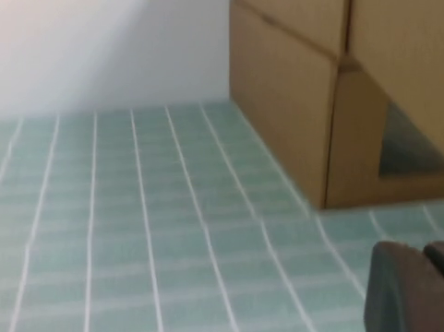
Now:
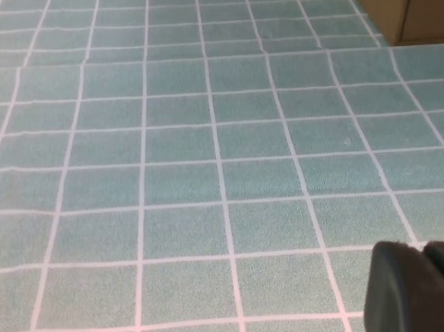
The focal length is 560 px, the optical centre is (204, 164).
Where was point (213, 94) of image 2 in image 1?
[156, 268]
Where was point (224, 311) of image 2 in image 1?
out of view
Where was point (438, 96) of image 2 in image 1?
[363, 260]
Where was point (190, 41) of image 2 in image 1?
[134, 215]
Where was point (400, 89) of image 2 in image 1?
[328, 254]
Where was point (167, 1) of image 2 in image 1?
[112, 177]
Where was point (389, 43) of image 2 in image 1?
[316, 210]
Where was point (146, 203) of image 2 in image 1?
out of view
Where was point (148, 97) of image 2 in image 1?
[92, 277]
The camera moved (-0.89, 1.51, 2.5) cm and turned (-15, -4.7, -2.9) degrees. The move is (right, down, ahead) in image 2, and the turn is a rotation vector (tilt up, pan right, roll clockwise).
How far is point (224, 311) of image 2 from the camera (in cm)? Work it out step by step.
In image 1: out of view, so can't triangulate
Depth ≈ 25.8 cm
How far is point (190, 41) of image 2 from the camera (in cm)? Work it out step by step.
In image 1: (134, 215)
Lens distortion: small
With the camera's turn undone = (134, 215) rotated by (15, 4.7, 2.9) degrees = (181, 65)
Disparity in y = 65 - 41 = 24 px
Pixels from centre = 65 - 164 = -99 px
Depth = (focal length × move down - pixels from centre × move ahead) / disparity = (560 × 1.51 - (-99) × 2.5) / 24 = (845.6 - (-247.5)) / 24 = 1093.1 / 24 = 45.5 cm
